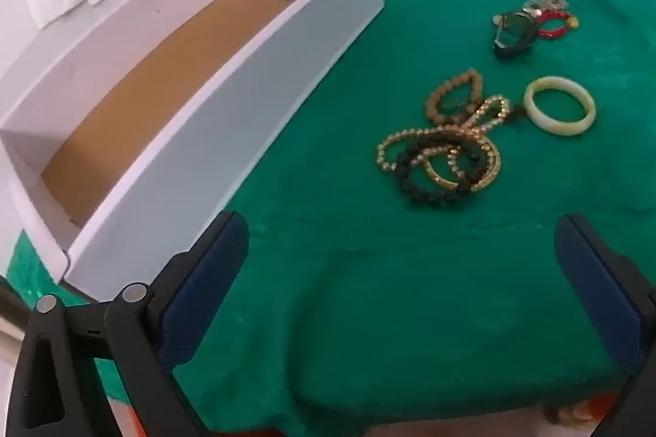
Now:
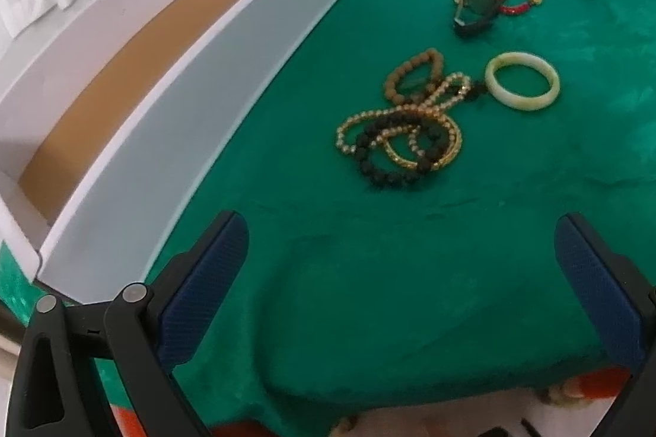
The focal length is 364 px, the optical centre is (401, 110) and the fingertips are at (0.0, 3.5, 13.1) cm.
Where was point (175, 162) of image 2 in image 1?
[212, 170]
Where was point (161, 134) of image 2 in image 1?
[200, 142]
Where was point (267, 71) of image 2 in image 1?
[307, 83]
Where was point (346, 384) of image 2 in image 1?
[375, 397]
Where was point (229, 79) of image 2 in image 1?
[270, 89]
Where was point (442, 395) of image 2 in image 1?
[471, 409]
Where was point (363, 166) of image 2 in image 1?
[403, 184]
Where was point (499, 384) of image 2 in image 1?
[528, 400]
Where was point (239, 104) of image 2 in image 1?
[278, 115]
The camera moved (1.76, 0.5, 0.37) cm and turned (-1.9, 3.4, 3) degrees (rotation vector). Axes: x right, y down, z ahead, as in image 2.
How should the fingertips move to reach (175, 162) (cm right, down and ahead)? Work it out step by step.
In image 1: (212, 170)
Lens distortion: too large to triangulate
Depth ~ 24.6 cm
Right of the camera ~ -17.8 cm
Down from the camera ~ 4.2 cm
Offset = (right, down, depth) - fingertips = (-17.8, 4.2, 24.6) - (0.0, 3.5, 13.1) = (-17.8, 0.7, 11.5) cm
Would closing now pinch that exact spot? no
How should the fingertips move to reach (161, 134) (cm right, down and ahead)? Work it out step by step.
In image 1: (200, 142)
Lens distortion: too large to triangulate
Depth ~ 22.6 cm
Right of the camera ~ -17.7 cm
Down from the camera ~ 1.8 cm
Offset = (right, down, depth) - fingertips = (-17.7, 1.8, 22.6) - (0.0, 3.5, 13.1) = (-17.7, -1.7, 9.5) cm
Would closing now pinch that exact spot? no
